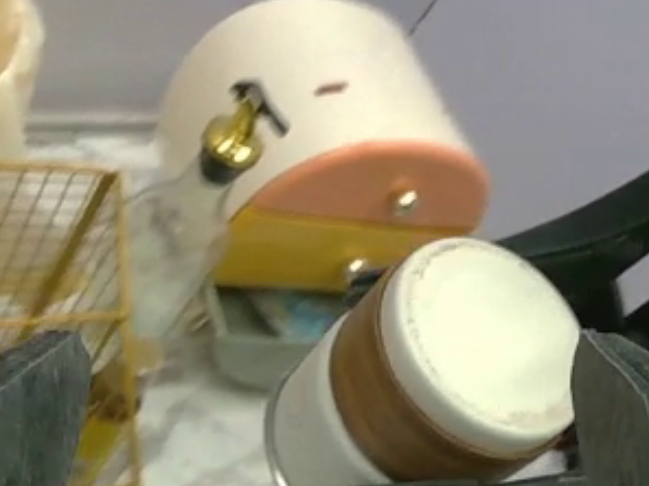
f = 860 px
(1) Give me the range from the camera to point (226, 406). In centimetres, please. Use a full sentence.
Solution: The distance from the camera to point (226, 406) is 70.5 cm.
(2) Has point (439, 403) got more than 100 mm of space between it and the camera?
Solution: yes
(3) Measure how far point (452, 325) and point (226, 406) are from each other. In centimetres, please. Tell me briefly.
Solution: Straight-line distance, point (452, 325) to point (226, 406): 49.7 cm.
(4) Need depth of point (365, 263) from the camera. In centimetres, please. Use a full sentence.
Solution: Measured from the camera, point (365, 263) is 68.5 cm away.
